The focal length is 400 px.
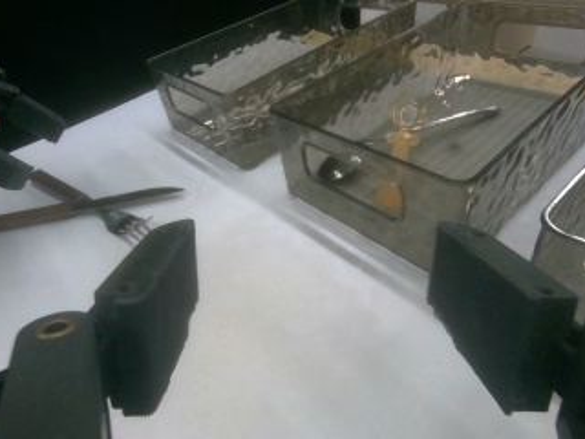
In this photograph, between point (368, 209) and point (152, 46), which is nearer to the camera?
point (368, 209)

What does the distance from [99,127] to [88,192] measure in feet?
0.470

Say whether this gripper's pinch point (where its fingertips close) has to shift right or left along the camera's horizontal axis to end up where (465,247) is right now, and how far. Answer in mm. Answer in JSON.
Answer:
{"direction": "right", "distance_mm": 33}

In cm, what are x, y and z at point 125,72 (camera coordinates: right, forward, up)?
(-45.7, 106.5, 40.2)

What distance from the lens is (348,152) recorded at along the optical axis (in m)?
0.240

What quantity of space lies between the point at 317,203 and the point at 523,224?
0.460 ft

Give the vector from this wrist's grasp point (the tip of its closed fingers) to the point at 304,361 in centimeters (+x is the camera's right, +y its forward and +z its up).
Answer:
(0.2, 10.7, -7.1)

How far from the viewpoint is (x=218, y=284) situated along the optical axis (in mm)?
269

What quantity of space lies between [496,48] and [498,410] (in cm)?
34.8

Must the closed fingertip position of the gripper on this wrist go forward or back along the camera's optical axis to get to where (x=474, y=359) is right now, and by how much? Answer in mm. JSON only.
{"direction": "back", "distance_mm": 27}

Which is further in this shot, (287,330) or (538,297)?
(287,330)

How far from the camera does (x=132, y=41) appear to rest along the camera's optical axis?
103.2cm

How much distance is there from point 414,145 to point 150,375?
326mm

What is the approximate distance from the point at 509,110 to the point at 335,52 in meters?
0.169

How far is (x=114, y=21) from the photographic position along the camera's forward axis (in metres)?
0.987

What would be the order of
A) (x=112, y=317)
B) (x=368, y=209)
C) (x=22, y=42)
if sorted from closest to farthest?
(x=112, y=317)
(x=368, y=209)
(x=22, y=42)

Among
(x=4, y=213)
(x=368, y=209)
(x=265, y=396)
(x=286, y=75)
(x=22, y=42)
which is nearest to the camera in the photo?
(x=265, y=396)

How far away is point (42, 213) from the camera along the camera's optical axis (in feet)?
1.150

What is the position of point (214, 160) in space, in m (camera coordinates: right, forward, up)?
(-0.076, 0.388, 0.058)

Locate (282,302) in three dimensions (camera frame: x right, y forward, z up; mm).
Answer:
(-6, 251, -52)

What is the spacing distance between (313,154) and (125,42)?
977 millimetres

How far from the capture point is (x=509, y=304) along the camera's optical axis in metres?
0.074

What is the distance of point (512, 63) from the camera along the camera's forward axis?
39.3cm

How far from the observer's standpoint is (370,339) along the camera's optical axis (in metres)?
0.224

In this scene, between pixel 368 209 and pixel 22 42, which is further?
pixel 22 42

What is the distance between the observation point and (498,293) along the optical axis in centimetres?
7.7

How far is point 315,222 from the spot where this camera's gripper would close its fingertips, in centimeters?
19.0
